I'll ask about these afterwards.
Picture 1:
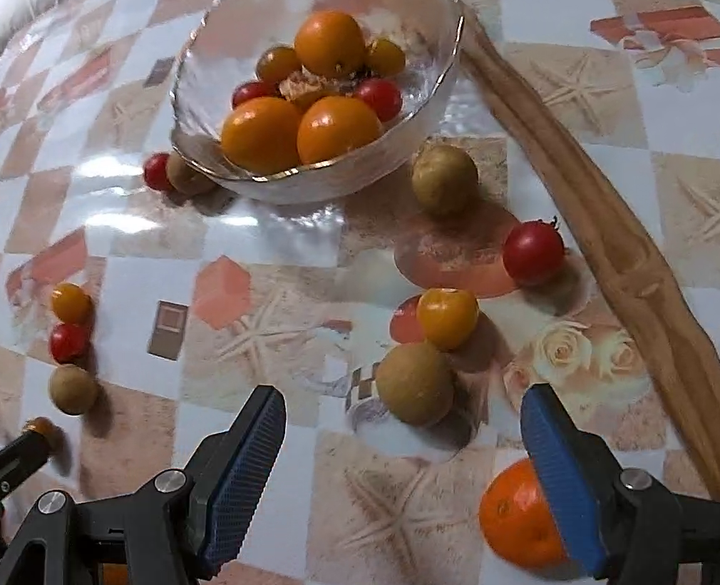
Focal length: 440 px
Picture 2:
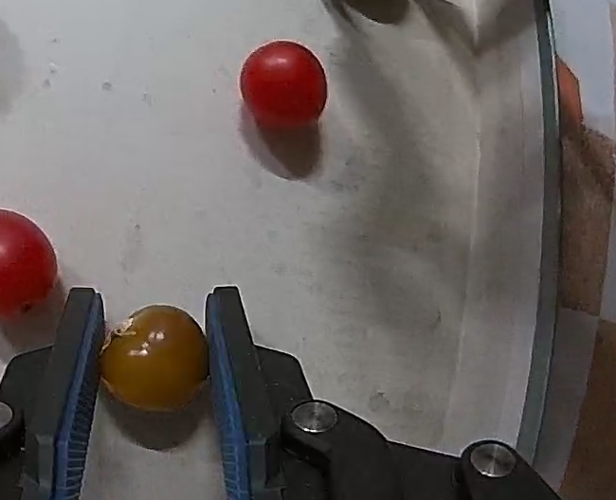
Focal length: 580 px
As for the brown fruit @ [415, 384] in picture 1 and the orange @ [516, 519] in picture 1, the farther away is the brown fruit.
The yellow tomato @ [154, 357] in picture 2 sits 11.2 cm from the camera.
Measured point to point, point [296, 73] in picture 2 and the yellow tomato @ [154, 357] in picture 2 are 7.0 cm apart.
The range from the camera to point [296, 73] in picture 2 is 13.1 cm.
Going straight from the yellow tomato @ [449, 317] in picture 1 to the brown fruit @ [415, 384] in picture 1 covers 2.4 cm.
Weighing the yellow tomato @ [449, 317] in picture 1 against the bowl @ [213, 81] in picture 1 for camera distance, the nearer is the yellow tomato.
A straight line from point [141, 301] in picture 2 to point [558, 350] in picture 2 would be 13.1 cm long.
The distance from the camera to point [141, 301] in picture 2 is 13.0 cm.
